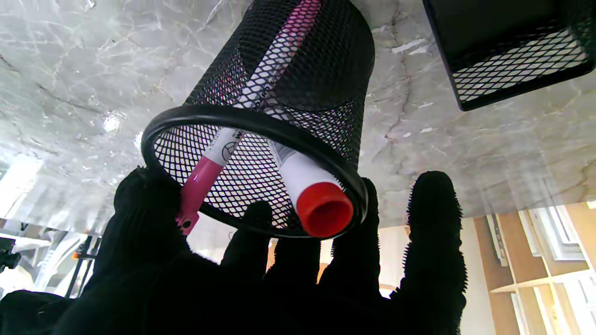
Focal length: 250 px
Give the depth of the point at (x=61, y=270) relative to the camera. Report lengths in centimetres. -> approximately 124.9 centimetres
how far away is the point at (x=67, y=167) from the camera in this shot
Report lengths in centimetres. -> approximately 35.2 centimetres
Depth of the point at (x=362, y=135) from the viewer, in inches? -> approximately 9.3 inches
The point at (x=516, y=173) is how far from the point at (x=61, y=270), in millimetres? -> approximately 1768 millimetres
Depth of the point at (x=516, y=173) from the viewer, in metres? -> approximately 0.274 metres
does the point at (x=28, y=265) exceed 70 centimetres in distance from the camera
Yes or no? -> yes
